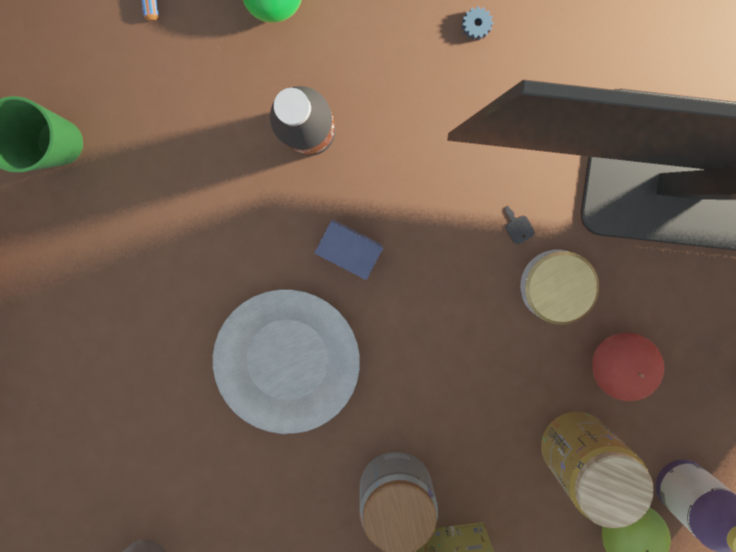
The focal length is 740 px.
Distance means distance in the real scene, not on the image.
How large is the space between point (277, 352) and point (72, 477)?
296mm

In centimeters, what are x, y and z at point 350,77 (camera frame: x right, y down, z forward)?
(-2.0, -22.8, 85.8)

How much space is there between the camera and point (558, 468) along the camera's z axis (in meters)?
0.821

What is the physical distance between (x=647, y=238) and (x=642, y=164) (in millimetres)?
87

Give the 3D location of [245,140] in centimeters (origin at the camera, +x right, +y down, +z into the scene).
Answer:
(-14.3, -15.8, 86.4)

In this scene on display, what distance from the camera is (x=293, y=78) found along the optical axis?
2.812 ft

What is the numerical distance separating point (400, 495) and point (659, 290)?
0.391 m

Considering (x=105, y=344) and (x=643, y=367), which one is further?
(x=105, y=344)

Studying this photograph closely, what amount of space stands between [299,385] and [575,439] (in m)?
0.322

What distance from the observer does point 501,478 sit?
0.911 meters

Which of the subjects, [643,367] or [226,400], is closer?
[643,367]

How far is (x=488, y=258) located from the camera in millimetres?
882

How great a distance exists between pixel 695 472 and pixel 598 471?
0.189m

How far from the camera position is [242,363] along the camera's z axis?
34.89 inches

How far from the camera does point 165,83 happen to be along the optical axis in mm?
856

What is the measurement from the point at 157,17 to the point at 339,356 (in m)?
0.440

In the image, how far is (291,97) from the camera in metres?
0.633

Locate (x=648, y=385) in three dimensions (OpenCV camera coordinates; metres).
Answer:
(0.312, 0.123, 0.829)

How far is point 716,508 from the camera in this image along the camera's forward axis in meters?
0.794

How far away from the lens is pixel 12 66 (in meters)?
0.853
